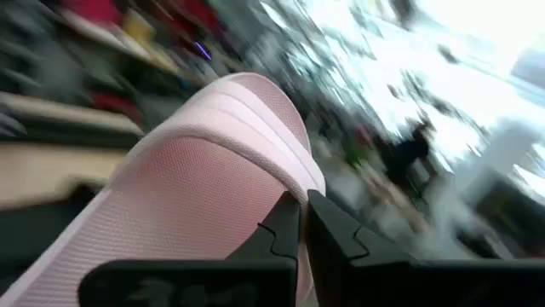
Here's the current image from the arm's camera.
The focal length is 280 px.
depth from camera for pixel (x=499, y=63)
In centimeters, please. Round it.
268 cm
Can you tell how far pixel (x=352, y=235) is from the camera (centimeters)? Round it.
7 cm
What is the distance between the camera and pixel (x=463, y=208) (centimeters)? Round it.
229 cm
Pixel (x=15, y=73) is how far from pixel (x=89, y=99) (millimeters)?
565 mm
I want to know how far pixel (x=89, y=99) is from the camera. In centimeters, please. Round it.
215 cm
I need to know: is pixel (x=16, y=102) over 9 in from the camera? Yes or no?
yes
